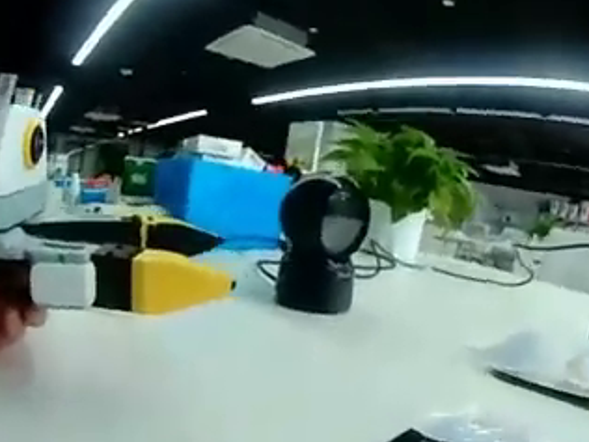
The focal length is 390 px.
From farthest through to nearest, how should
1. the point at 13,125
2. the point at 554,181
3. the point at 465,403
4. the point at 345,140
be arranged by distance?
the point at 554,181, the point at 345,140, the point at 465,403, the point at 13,125

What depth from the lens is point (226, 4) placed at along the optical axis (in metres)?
3.46

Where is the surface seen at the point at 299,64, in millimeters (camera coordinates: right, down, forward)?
(26, -1926, 4586)

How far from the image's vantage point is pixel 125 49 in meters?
4.52

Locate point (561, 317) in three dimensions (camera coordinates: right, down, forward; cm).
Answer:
(40.6, 13.6, 49.0)

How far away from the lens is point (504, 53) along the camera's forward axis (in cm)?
321.7

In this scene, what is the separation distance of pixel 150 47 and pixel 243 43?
1.40 m

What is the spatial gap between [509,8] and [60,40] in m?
5.00

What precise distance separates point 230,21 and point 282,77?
136.1 cm

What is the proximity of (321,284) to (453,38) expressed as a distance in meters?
3.73

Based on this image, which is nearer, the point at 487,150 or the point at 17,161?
the point at 17,161

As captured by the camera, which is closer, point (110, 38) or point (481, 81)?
point (481, 81)

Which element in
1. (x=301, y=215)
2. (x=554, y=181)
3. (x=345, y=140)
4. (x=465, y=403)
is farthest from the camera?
(x=554, y=181)

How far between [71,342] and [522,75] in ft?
14.14

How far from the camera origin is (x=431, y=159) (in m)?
0.80

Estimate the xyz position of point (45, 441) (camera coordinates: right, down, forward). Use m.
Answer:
(-0.111, 0.088, 0.125)

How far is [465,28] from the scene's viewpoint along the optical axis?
10.040 ft

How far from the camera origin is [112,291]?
0.17 meters

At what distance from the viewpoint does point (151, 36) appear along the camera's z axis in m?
4.19

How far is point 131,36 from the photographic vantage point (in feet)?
13.72

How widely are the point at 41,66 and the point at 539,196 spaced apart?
749.0 centimetres

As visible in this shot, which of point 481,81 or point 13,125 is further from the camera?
point 481,81

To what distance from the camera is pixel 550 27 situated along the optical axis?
2524 millimetres
